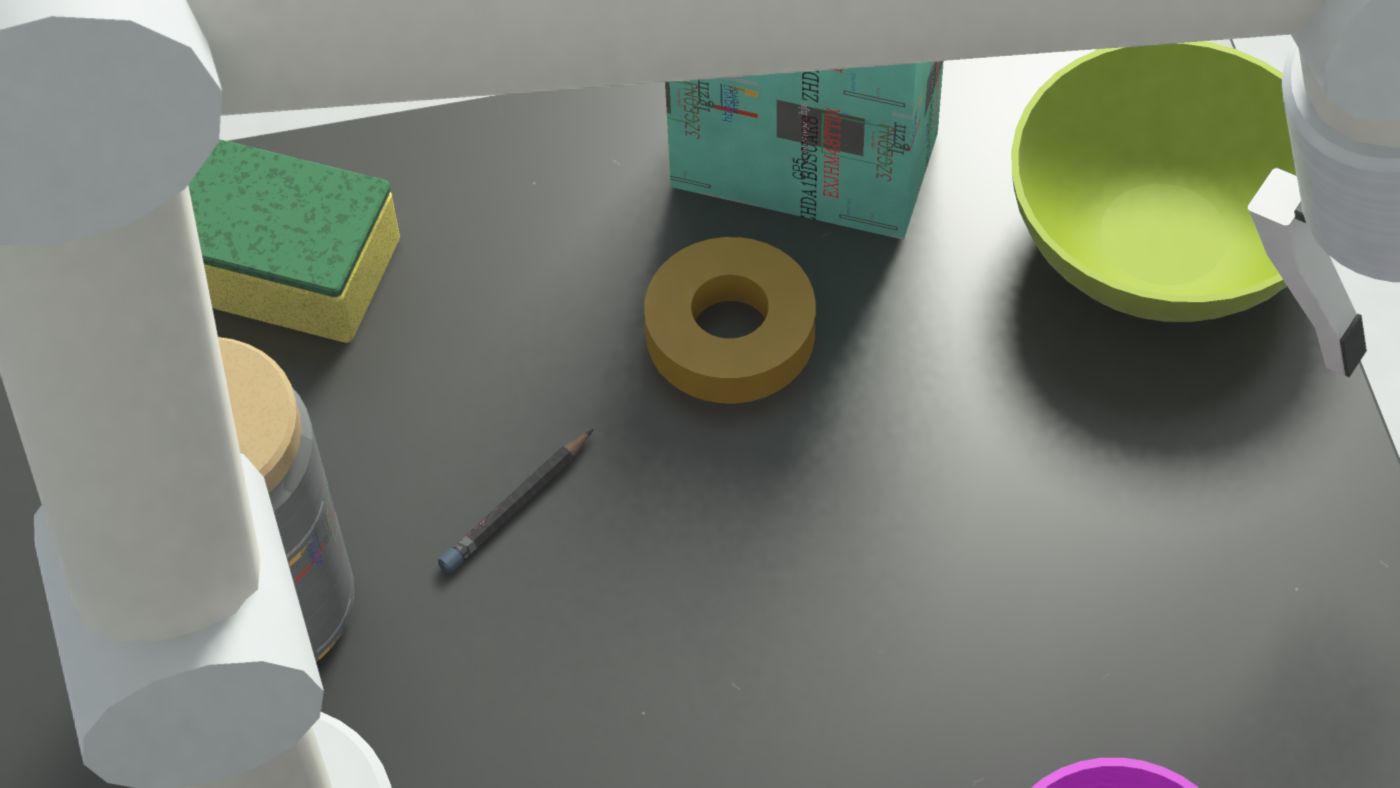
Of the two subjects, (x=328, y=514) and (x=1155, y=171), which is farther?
(x=1155, y=171)

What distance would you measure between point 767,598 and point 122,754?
0.313 m

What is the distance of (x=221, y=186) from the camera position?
111.3cm

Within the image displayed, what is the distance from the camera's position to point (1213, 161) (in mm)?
1146

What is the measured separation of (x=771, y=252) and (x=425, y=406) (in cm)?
15.7

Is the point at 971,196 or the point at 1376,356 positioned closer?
the point at 971,196

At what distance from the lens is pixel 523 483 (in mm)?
1070

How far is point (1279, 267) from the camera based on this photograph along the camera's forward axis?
959mm

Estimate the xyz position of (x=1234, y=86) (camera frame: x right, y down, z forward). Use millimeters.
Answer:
(227, -130, 1134)

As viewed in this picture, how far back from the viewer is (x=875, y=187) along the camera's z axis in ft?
3.654

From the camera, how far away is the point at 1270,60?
2205 millimetres

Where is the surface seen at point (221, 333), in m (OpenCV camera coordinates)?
(-0.201, -0.025, 1.122)

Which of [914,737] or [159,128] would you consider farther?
[914,737]

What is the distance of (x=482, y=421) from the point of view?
109.5cm

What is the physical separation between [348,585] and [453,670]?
0.171ft

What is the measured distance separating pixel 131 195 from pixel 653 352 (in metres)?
0.511

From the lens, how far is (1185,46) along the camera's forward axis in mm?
1128
